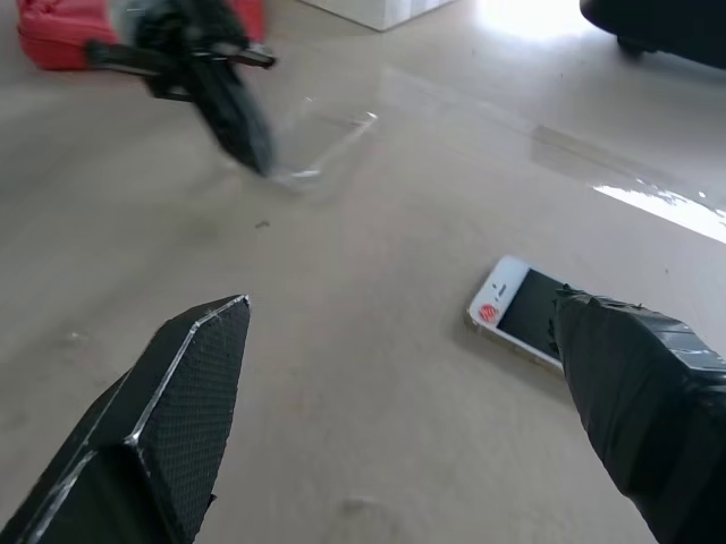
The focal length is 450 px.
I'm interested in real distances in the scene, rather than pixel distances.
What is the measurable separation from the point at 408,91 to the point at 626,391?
1.119ft

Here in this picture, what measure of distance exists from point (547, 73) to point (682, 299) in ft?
0.841

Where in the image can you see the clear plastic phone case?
(330, 136)

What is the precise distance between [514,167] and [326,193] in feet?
0.431

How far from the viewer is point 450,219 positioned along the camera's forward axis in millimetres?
270

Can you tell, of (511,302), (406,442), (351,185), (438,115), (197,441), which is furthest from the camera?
(438,115)

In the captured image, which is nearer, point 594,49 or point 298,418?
point 298,418

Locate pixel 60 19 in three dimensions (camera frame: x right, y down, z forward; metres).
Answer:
(-0.235, -0.200, 0.351)

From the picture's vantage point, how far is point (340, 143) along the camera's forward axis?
316 mm

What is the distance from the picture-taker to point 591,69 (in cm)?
40.7

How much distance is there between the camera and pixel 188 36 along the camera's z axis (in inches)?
9.36

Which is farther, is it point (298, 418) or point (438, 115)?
point (438, 115)

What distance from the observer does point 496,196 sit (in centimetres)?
28.4

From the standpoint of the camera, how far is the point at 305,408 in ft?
0.620

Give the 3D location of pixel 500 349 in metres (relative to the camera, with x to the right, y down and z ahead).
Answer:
(0.068, 0.037, 0.212)

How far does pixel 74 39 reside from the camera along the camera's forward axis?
1.129ft

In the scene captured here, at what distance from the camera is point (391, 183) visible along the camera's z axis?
0.290m

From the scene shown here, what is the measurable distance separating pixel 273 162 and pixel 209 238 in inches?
3.01
